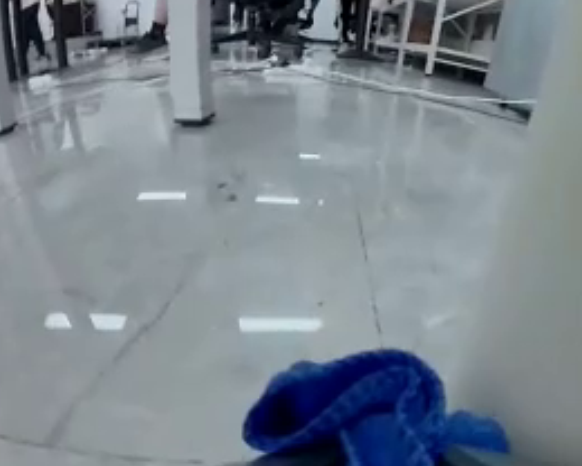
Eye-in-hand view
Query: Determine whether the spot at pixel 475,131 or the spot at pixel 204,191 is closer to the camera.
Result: the spot at pixel 204,191
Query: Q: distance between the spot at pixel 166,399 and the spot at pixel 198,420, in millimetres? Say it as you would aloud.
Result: twenty-one millimetres
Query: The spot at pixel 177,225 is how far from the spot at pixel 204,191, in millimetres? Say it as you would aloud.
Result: sixty-eight millimetres
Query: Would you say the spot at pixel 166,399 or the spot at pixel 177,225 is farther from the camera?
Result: the spot at pixel 177,225
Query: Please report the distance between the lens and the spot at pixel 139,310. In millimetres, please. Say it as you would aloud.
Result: two hundred seventeen millimetres
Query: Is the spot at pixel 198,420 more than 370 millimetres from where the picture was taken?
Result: no
